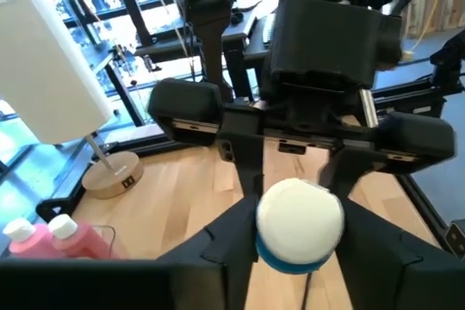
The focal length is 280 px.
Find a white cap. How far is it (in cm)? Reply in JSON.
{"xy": [62, 225], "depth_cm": 37.8}
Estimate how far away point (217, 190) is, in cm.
61.7
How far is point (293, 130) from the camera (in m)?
0.182
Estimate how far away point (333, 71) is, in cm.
12.3
